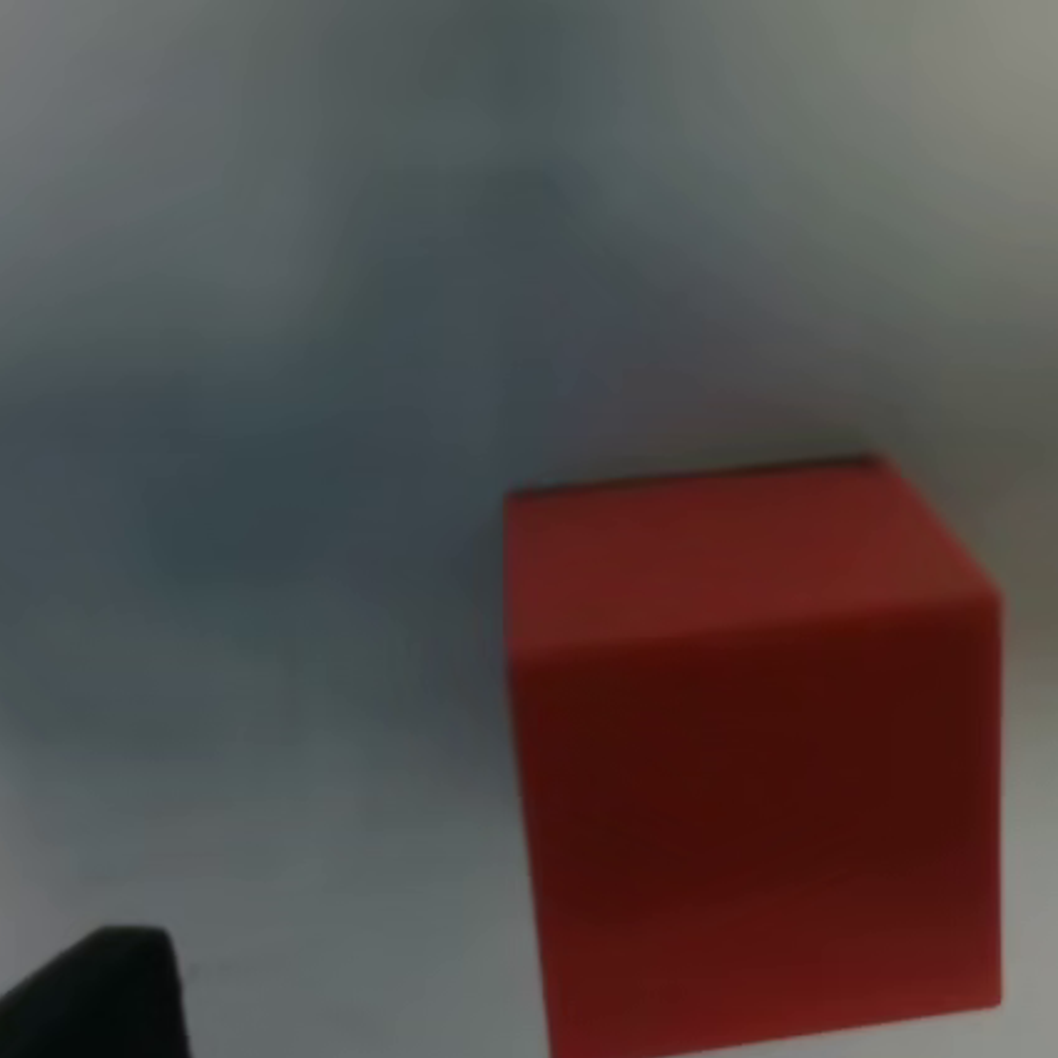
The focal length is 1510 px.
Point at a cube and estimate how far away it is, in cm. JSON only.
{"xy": [748, 760], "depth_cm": 11.6}
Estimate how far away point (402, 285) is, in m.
0.13
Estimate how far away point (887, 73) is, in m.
0.13
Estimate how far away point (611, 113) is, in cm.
12.9
